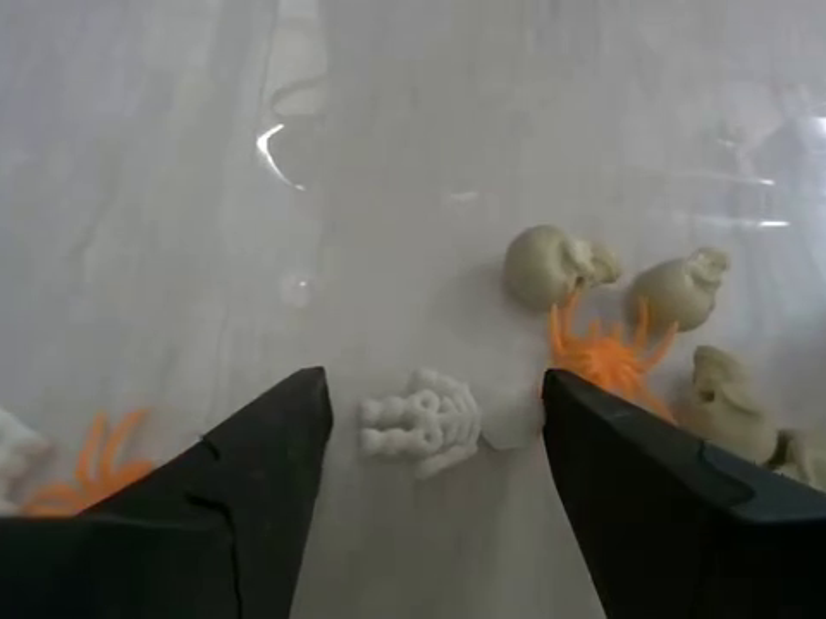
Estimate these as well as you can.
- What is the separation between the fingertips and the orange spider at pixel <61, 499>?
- 2.7 in.
